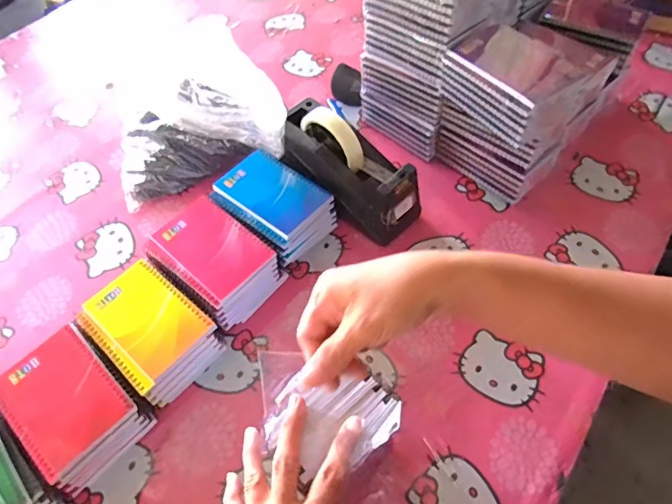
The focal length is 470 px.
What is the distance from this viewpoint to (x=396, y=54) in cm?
60.0

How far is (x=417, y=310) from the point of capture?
286mm

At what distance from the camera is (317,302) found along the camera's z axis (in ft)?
1.02

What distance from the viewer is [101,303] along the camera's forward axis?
1.679 ft

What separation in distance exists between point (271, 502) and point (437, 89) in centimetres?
48.9

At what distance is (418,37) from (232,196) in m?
0.29

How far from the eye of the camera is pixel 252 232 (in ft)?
1.80

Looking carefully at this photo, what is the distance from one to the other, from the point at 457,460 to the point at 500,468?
4.0 cm

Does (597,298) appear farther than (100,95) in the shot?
No

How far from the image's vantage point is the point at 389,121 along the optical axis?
0.68 metres

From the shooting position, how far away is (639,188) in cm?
62.0

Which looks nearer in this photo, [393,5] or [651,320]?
[651,320]

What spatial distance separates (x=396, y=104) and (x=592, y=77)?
0.848 feet

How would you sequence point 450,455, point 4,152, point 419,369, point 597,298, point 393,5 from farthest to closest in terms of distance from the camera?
point 4,152 → point 393,5 → point 419,369 → point 450,455 → point 597,298

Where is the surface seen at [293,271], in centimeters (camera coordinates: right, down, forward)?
(-5.3, 2.4, 58.2)

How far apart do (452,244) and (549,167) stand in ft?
0.57

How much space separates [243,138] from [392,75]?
21.6 centimetres

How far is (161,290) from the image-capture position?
20.28 inches

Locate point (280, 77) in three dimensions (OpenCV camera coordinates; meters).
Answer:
(-0.096, -0.305, 0.816)

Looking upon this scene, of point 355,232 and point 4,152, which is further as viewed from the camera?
point 4,152

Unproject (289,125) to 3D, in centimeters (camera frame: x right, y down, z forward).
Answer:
(-6.0, -16.2, 60.3)

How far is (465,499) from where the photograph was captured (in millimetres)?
432

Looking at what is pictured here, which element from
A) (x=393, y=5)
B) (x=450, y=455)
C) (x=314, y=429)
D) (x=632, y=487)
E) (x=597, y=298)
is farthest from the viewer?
(x=632, y=487)
